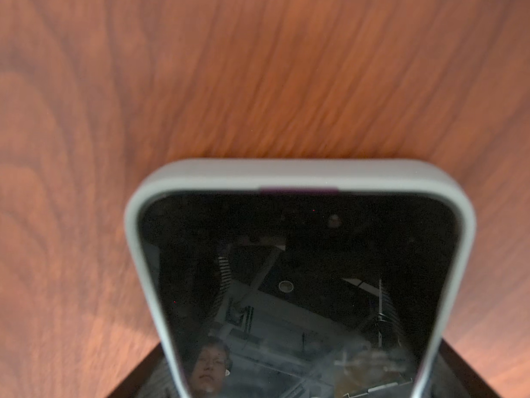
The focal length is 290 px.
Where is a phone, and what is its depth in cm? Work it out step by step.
Position in the image: (299, 262)
Edges: (144, 292), (456, 292)
Apparent span = 456 − 144 = 312 px
Physical span ≈ 7.5 cm
Distance = focal length × physical span / apparent span = 290 × 7.5 / 312 = 7.0 cm
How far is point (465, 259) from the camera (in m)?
0.07
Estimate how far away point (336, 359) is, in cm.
8.2
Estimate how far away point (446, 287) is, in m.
0.07
